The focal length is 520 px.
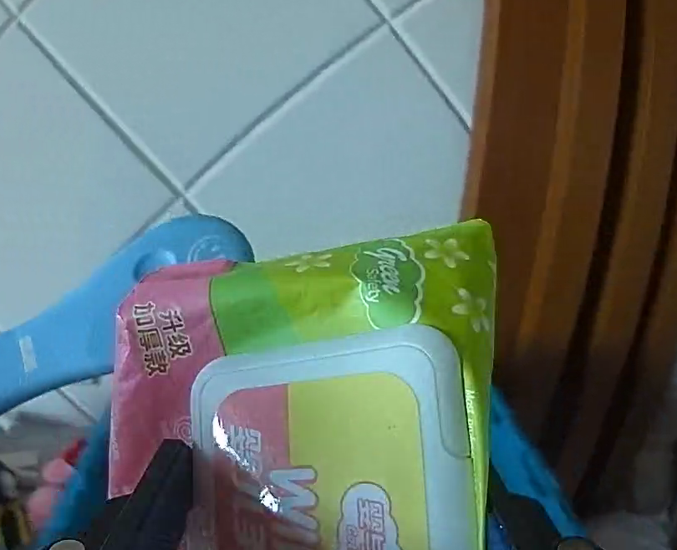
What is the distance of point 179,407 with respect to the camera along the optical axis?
0.112 m

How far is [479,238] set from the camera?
109mm

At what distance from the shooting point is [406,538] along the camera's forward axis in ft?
0.286

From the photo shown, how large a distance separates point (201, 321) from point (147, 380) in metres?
0.021

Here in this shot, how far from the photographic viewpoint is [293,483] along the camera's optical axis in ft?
0.313

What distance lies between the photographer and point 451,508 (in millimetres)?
87

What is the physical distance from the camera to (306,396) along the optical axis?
10.1 cm

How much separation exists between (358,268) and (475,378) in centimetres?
3.2

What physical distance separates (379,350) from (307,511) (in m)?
0.035

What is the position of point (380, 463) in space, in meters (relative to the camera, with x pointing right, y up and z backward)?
(0.008, -0.035, -0.092)

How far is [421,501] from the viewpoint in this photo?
8.8cm

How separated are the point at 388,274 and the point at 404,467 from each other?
0.038 meters

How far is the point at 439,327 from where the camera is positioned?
0.099m

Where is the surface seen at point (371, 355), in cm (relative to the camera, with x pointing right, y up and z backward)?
(0.6, -1.6, -9.9)

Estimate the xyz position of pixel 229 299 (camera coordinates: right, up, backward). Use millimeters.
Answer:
(-24, -5, -113)

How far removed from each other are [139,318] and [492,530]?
9.3cm

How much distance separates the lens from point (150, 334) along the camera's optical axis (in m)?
0.117
